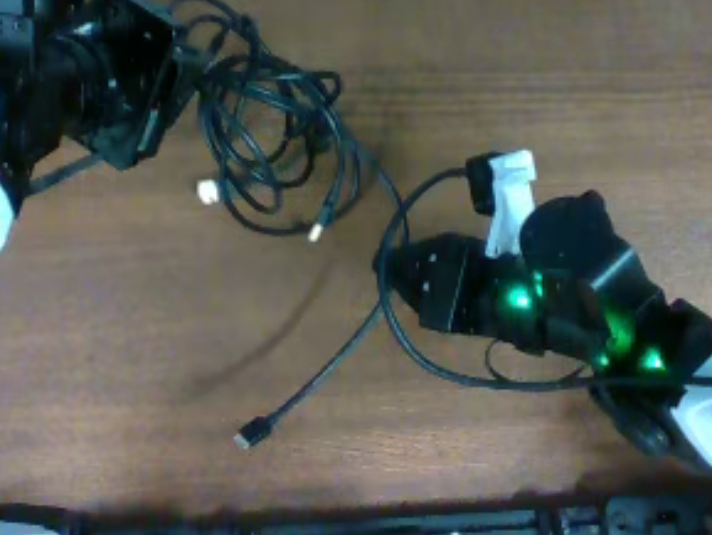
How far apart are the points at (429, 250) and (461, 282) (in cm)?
5.8
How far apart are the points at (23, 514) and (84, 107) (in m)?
0.27
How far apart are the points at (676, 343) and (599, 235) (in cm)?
8.4
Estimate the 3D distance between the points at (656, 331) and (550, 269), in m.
0.09
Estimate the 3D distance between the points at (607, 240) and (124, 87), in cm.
29.5
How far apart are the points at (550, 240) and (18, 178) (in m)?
0.31
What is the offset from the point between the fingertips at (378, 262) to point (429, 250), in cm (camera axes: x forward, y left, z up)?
-4.2, -3.5, 1.4
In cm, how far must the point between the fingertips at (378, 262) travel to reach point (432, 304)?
9.5
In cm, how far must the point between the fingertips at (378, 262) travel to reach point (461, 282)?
10.9
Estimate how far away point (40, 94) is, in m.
0.54
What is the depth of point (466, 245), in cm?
74.9
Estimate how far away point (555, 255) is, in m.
0.66
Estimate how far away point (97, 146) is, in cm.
69.4
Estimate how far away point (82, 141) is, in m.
0.70
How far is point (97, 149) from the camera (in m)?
0.69
